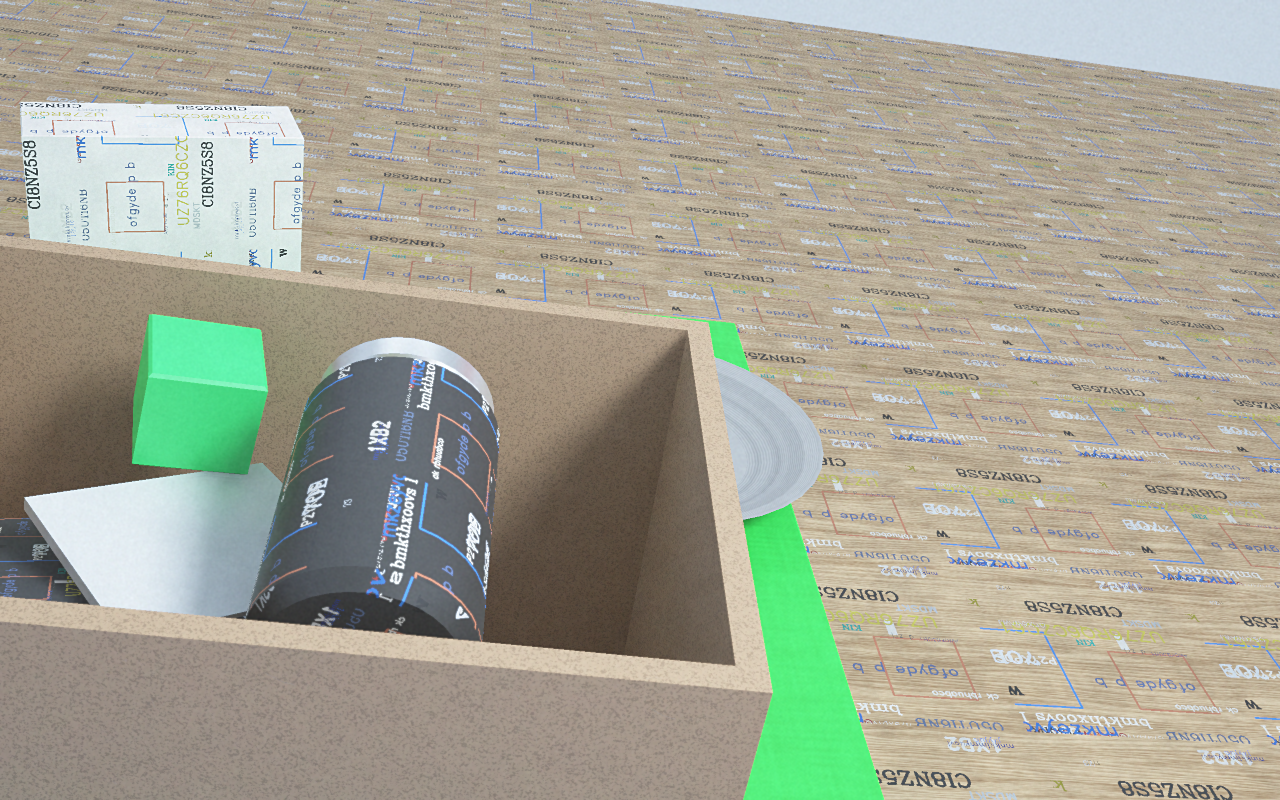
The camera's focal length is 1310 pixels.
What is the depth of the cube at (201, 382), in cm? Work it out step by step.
Actual size: about 6.7 cm
Endpoints: (190, 469), (210, 322)
Size in pixels = sqrt((210 - 190)^2 + (469 - 322)^2) = 148 px
Depth = focal length * actual size / size in pixels = 1310 * 6.7 / 148 = 59.3 cm
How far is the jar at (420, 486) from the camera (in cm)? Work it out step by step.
Actual size: about 7.8 cm
Endpoints: (285, 474), (494, 494)
Size in pixels = sqrt((494 - 285)^2 + (494 - 474)^2) = 210 px
Depth = focal length * actual size / size in pixels = 1310 * 7.8 / 210 = 48.7 cm
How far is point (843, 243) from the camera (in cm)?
313.7
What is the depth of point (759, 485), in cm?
91.5
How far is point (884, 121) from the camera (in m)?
4.05
